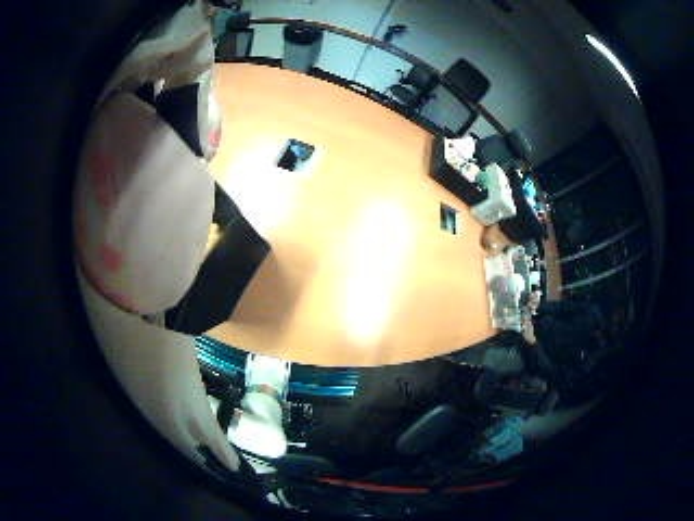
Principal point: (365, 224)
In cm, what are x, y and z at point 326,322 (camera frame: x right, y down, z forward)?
(-12.3, 30.6, 43.9)

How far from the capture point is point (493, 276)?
74.3 centimetres

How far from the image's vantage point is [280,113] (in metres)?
0.632

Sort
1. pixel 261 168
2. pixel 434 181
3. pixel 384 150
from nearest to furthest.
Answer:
pixel 261 168
pixel 384 150
pixel 434 181

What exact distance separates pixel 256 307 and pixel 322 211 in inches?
14.60

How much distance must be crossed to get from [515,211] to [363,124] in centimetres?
99.1

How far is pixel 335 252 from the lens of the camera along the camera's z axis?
52.5 cm

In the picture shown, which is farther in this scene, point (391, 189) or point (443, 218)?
point (443, 218)

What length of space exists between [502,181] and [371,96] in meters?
2.300

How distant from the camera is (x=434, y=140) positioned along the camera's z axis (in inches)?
37.52

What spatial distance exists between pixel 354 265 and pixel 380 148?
582mm

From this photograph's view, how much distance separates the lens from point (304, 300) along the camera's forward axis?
0.439 metres

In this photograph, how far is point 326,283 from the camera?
1.580 feet

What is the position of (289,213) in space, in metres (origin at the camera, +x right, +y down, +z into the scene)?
(-0.257, -0.027, 0.510)

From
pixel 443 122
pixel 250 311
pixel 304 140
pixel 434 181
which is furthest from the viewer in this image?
pixel 443 122

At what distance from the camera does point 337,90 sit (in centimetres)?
84.6

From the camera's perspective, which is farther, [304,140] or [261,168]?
[304,140]

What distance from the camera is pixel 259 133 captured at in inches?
22.00

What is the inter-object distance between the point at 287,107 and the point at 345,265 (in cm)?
80.4

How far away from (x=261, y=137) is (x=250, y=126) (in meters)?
0.100

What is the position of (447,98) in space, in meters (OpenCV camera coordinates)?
(1.299, -1.971, 2.023)

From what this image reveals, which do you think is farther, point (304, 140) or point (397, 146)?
point (397, 146)

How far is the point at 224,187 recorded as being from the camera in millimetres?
443
